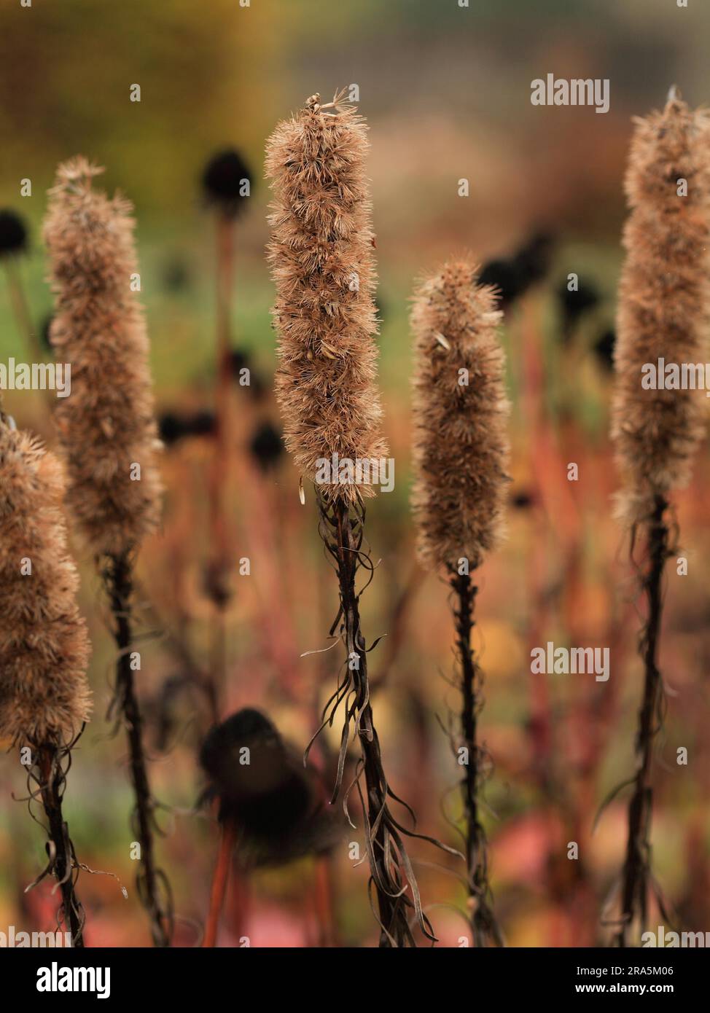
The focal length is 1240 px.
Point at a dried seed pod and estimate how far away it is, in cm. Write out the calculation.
Pixel: (324, 291)
Opposite edges: (315, 96), (336, 498)
Size in the image = √((336 − 315)² + (498 − 96)²) = 403 px
Physical size ≈ 14.9 cm
Distance from the camera = focal length × physical size / size in the image = 1240 × 14.9 / 403 = 45.8 cm
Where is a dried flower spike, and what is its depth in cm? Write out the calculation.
Pixel: (463, 501)
Opposite edges: (453, 264), (478, 942)
Size in the image = √((478 − 453)² + (942 − 264)²) = 678 px
Physical size ≈ 27.7 cm
Distance from the camera = focal length × physical size / size in the image = 1240 × 27.7 / 678 = 50.7 cm
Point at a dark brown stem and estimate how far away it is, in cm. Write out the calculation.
Pixel: (220, 470)
Opposite edges: (216, 717), (224, 215)
Size in the image = √((224 − 216)² + (717 − 215)²) = 502 px
Physical size ≈ 28.3 cm
Distance from the camera = focal length × physical size / size in the image = 1240 × 28.3 / 502 = 69.9 cm
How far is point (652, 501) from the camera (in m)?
0.561
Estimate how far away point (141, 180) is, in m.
0.693
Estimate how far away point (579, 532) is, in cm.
73.5
